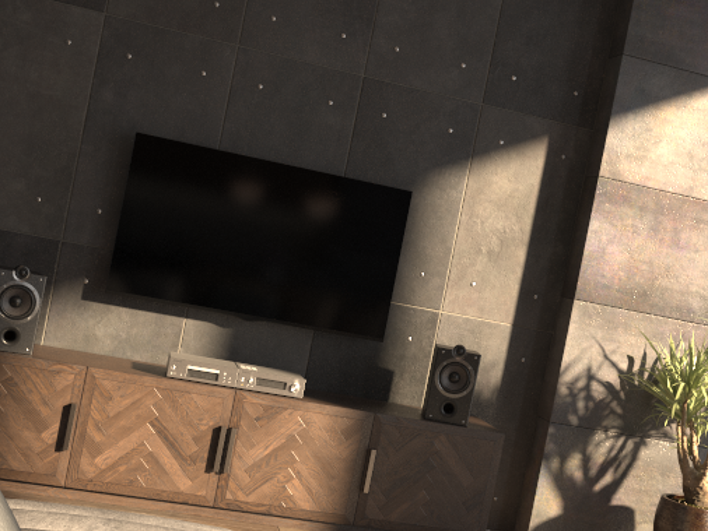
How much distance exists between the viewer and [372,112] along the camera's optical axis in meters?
5.85

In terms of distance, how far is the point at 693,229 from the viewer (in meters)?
5.93

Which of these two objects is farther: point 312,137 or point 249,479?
point 312,137

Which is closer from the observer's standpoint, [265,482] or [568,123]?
[265,482]

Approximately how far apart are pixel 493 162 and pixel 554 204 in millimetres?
373

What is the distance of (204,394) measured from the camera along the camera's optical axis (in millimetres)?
5245

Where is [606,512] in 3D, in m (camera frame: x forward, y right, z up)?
(5.91, 1.23, -1.21)

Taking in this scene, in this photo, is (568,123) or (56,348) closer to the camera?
(56,348)

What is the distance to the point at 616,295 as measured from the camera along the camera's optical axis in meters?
5.87

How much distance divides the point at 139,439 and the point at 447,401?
1.32 m

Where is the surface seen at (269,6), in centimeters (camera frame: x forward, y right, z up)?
(575, -38, 118)

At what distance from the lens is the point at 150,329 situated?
572 centimetres

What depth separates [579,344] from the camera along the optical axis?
5853 mm

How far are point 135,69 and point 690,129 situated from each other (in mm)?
2615

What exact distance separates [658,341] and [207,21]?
2598 millimetres

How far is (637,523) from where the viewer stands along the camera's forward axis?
19.5 ft

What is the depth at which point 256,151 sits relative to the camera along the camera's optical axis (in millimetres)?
5765

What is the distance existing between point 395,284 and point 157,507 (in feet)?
4.96

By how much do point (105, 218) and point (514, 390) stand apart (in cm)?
208

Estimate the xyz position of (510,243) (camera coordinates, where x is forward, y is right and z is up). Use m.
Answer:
(5.98, 0.76, 0.11)

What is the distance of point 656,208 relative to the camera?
589 centimetres
